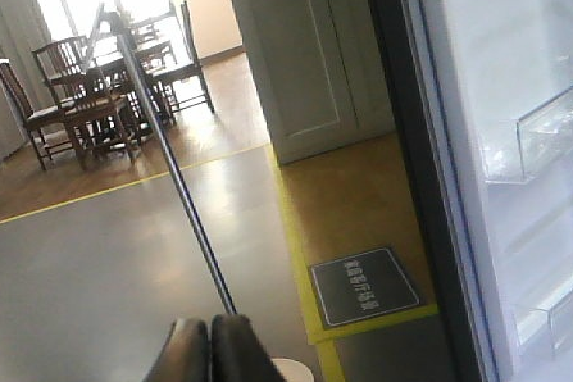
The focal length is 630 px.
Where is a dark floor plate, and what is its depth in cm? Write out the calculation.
Location: (364, 287)
Edges: (318, 298), (407, 274)
Apparent span = sqrt((407 - 318)**2 + (298 - 274)**2) = 92 px
Physical span ~ 29.7 cm
Distance from the camera = focal length * physical span / apparent span = 630 * 29.7 / 92 = 203.4 cm
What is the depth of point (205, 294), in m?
2.41
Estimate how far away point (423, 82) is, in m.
0.79
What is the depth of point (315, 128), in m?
3.67
